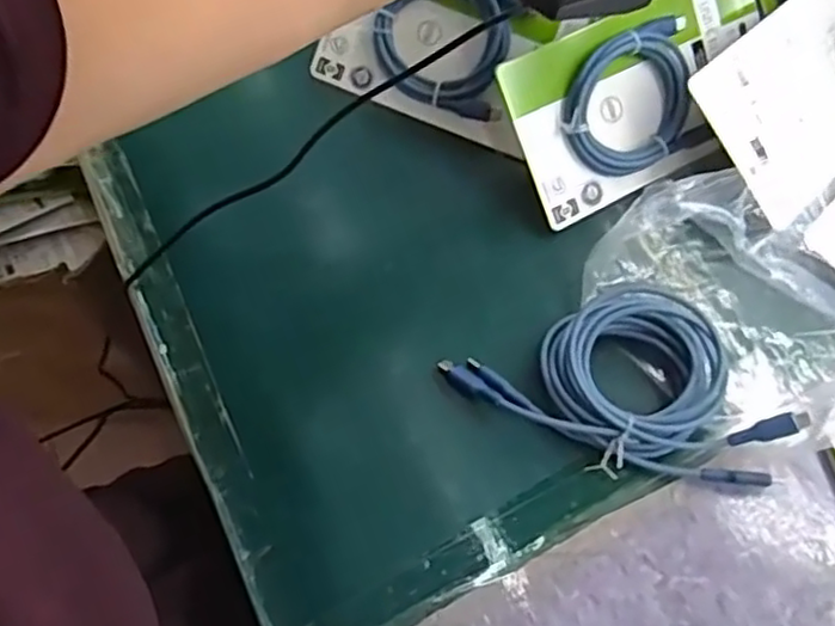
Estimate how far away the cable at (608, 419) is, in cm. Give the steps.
Opposite edges: (438, 363), (808, 422)
Real size: about 19.7 cm
Size in the image = sqrt((808 - 438)^2 + (422 - 363)^2) = 375 px
Focal length: about 750 px
Distance = focal length * real size / size in the image = 750 * 19.7 / 375 = 39.4 cm
